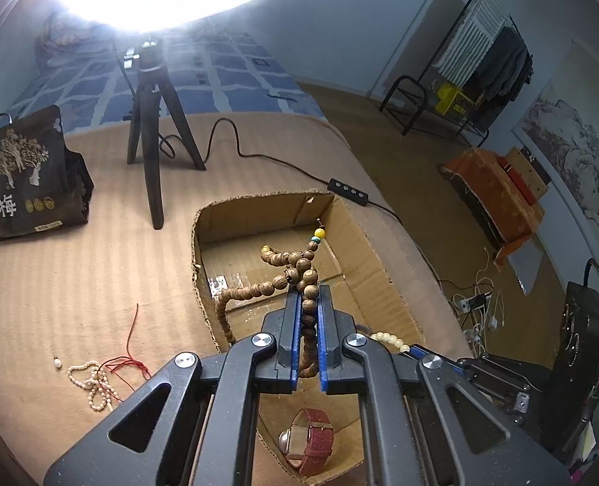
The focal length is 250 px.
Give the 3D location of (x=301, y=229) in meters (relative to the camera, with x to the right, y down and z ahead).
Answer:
(0.003, -0.017, 0.312)

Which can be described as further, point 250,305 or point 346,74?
point 346,74

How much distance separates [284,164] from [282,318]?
0.334m

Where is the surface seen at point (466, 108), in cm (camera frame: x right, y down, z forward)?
(144.5, -115.6, 153.7)

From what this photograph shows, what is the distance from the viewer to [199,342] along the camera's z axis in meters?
0.208

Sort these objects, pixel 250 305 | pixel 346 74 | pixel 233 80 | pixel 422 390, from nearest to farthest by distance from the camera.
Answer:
1. pixel 422 390
2. pixel 250 305
3. pixel 233 80
4. pixel 346 74

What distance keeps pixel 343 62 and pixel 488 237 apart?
1560 mm

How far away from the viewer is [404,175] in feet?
3.894

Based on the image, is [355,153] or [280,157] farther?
[355,153]

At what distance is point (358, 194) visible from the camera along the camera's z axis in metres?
0.385

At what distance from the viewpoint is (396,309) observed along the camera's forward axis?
239mm

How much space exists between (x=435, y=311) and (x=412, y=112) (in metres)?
2.277

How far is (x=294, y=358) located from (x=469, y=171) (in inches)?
63.72

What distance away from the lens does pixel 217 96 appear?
0.469m

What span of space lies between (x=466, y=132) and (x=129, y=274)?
3.329m

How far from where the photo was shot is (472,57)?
1.093 meters

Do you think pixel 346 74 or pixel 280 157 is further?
pixel 346 74

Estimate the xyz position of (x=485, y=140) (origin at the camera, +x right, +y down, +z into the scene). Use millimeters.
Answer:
(2255, -1215, 2160)

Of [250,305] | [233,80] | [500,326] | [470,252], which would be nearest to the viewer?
[250,305]

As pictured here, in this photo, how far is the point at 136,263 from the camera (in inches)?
8.83

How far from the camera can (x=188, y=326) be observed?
21.2cm

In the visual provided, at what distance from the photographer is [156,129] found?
0.660ft

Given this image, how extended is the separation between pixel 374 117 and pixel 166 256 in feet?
5.611
